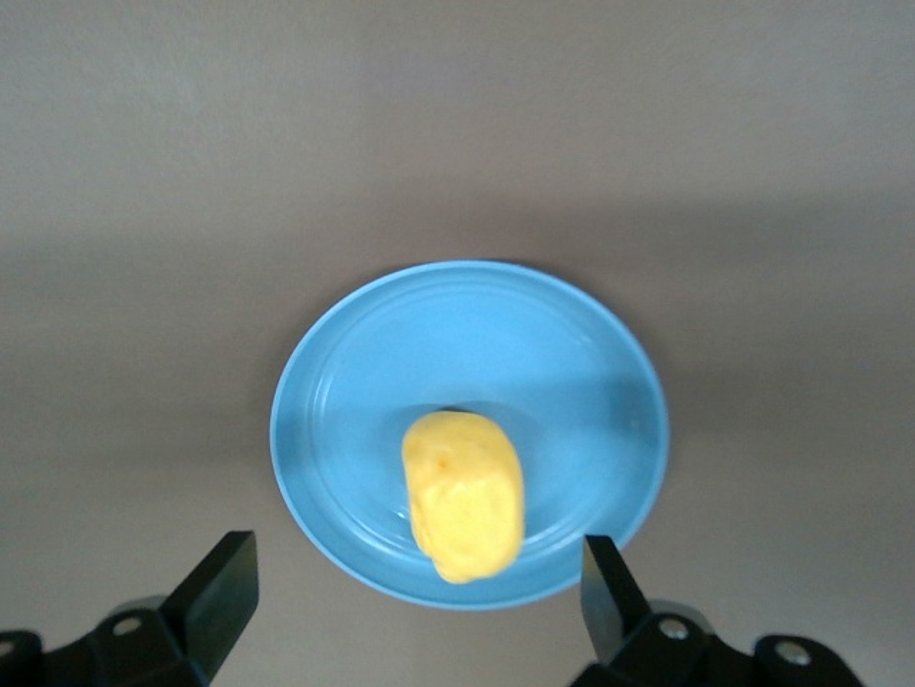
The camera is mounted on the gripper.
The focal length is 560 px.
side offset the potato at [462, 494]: Right 0.012 m
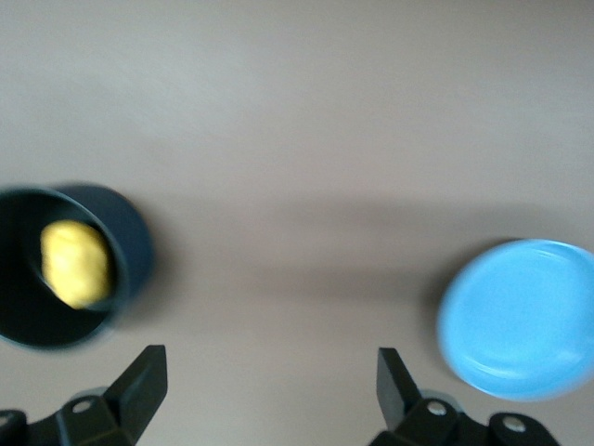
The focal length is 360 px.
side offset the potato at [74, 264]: Left 0.224 m
